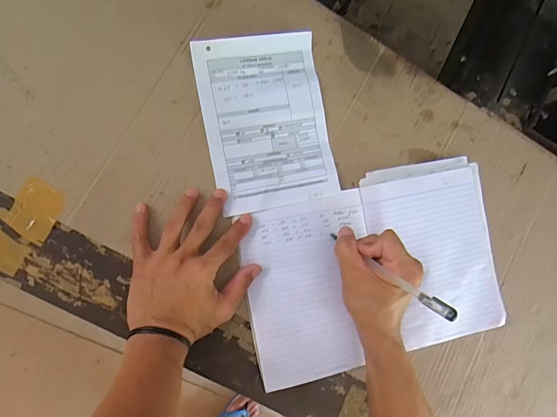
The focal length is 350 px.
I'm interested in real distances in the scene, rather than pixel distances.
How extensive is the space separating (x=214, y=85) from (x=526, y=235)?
454 mm

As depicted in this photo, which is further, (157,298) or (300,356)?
(300,356)

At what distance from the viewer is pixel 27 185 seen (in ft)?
1.24

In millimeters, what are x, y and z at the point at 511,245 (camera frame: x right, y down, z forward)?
(315, 49, 477)

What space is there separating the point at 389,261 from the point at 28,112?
41.9cm

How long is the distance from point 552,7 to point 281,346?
0.61m

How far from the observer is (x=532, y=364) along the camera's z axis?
18.57 inches

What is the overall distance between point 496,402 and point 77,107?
62.4cm

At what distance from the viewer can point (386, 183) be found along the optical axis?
1.452ft

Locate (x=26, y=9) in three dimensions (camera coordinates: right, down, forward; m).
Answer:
(-0.282, -0.223, 0.395)

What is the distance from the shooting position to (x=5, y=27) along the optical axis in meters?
0.39

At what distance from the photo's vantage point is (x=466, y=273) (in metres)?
0.45

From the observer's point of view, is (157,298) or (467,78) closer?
(157,298)

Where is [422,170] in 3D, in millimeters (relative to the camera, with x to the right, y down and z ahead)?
(187, -49, 457)

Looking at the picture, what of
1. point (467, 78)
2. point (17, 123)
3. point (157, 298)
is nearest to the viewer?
point (157, 298)

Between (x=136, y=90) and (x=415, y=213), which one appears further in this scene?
(x=415, y=213)

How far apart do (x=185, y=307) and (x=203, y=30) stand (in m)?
0.32

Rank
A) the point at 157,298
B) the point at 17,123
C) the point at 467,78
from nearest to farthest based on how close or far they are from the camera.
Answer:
the point at 157,298 → the point at 17,123 → the point at 467,78

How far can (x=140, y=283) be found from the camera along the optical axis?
1.190ft

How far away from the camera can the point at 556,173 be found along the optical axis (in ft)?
1.60

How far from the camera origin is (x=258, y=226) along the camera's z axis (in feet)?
1.36

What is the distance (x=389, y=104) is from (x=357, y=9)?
3.836 ft

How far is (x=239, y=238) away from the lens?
0.40 metres
